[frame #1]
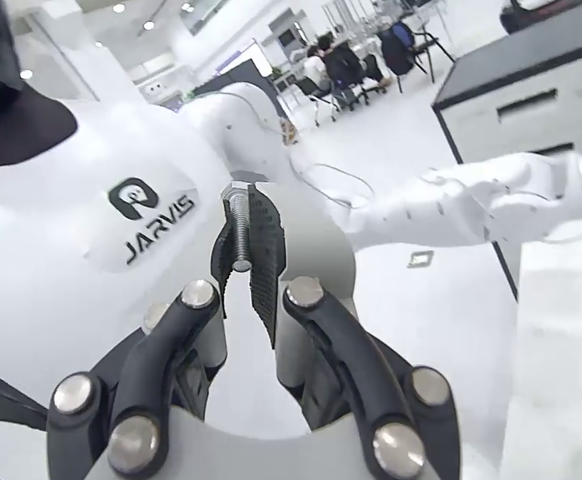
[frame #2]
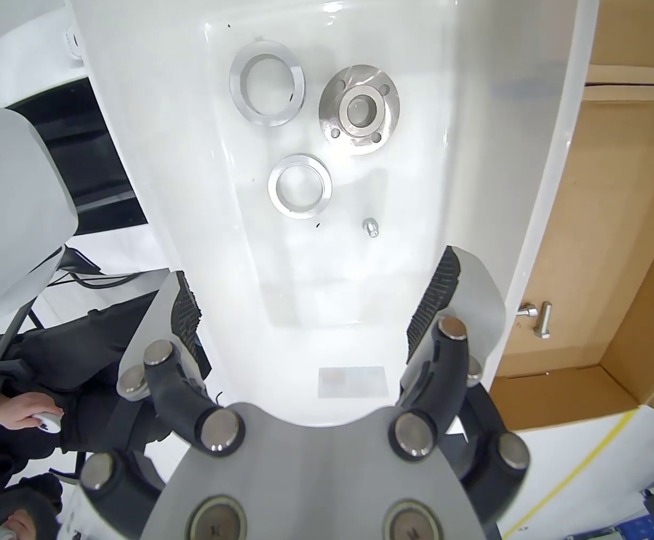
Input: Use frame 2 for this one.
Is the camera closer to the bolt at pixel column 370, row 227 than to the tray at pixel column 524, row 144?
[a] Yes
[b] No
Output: [b] No
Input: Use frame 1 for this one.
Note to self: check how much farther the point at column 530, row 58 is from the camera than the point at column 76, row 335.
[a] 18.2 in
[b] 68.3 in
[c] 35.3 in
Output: [a] 18.2 in
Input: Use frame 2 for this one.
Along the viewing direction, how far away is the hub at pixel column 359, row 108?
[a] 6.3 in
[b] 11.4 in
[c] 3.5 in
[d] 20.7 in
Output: [a] 6.3 in
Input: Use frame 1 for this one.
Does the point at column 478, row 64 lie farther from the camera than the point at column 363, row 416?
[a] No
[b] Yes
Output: [b] Yes
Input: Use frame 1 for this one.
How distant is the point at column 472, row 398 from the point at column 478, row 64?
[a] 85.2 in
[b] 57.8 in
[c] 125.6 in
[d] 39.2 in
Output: [d] 39.2 in
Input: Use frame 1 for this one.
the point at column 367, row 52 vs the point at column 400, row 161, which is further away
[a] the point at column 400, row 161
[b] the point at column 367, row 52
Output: [b] the point at column 367, row 52
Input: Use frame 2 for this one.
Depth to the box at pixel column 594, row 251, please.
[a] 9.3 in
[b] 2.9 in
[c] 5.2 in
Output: [a] 9.3 in
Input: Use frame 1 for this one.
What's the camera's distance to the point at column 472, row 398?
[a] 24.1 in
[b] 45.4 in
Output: [b] 45.4 in
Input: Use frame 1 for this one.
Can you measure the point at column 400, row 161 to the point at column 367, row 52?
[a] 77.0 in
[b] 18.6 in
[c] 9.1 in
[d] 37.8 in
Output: [a] 77.0 in
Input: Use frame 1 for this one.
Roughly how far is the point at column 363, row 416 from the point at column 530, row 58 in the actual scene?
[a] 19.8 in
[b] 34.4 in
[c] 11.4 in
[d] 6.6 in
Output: [b] 34.4 in
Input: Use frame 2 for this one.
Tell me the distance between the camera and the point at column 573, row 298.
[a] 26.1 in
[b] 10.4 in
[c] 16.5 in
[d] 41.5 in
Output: [b] 10.4 in
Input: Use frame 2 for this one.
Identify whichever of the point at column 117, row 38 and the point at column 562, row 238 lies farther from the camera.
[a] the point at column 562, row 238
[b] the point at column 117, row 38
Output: [a] the point at column 562, row 238
